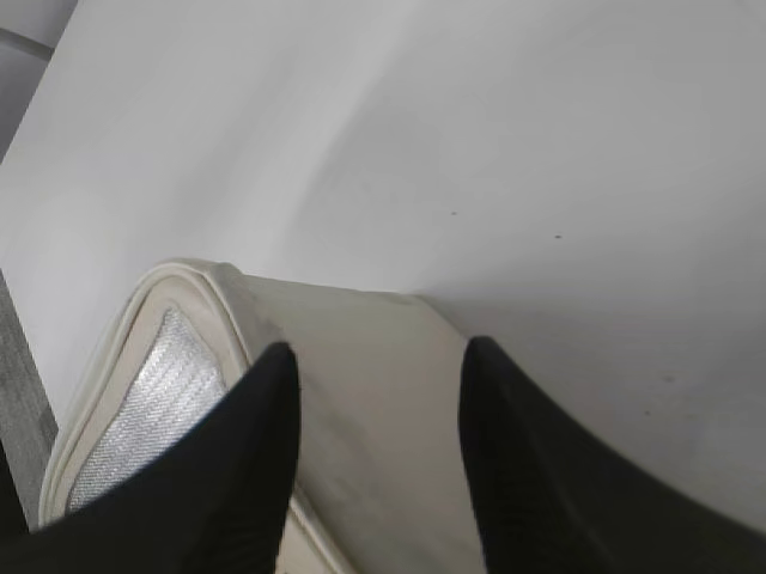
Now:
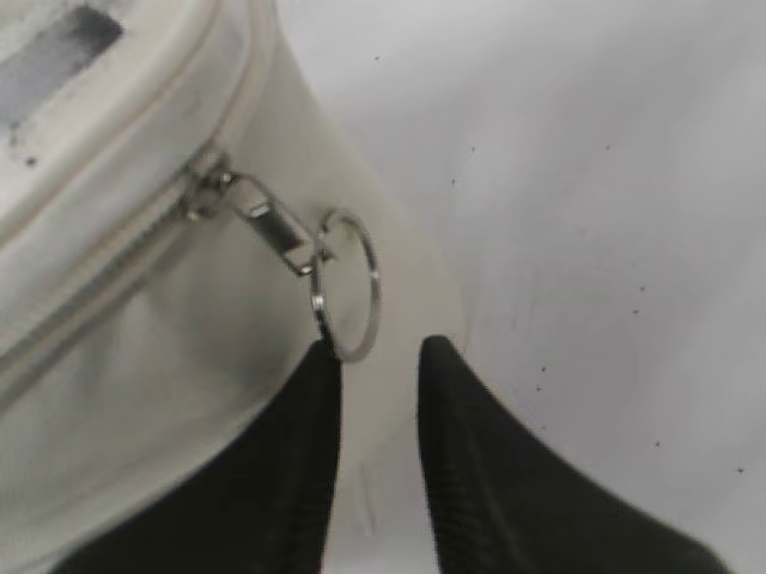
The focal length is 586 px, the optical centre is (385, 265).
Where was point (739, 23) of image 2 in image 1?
out of view
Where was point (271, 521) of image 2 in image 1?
on the gripper
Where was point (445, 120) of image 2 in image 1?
[644, 343]
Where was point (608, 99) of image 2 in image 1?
out of view
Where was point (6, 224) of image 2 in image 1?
out of view
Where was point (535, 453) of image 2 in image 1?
on the gripper
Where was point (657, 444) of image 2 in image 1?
out of view
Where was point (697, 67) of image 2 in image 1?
out of view
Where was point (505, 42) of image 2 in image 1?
[712, 261]
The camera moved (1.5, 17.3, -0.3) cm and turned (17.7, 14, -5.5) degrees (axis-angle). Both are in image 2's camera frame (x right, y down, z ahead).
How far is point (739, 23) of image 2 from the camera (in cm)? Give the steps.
Match in image 1: out of view, so can't triangulate
Depth ≈ 20.9 cm
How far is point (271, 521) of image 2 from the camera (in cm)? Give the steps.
Match in image 1: it moves with the camera, so can't triangulate
Depth ≈ 6.3 cm
